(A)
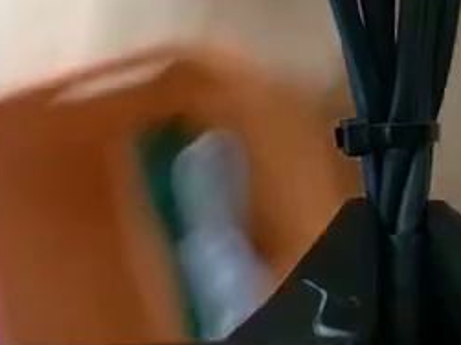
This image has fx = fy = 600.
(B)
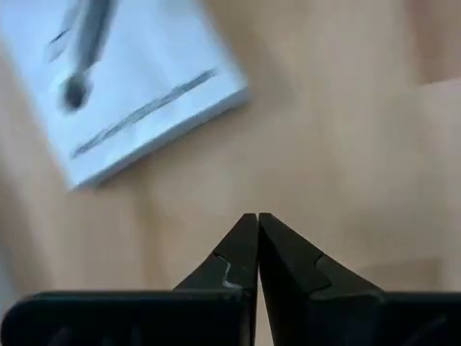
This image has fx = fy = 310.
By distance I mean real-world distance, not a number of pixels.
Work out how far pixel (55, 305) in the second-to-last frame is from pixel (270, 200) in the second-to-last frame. About 4.0 in
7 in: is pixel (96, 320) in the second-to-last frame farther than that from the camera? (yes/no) Yes
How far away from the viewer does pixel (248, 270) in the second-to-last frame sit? About 10.7 in
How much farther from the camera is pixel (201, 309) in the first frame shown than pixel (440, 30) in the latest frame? 6.1 in
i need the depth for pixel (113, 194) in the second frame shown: About 5.8 in
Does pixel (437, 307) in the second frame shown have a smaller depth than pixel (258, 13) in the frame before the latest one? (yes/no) Yes
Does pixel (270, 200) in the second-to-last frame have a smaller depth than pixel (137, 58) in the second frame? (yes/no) No
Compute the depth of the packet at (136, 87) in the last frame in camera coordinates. About 5.5 in
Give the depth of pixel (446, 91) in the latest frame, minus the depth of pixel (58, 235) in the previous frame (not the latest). -6.1 in
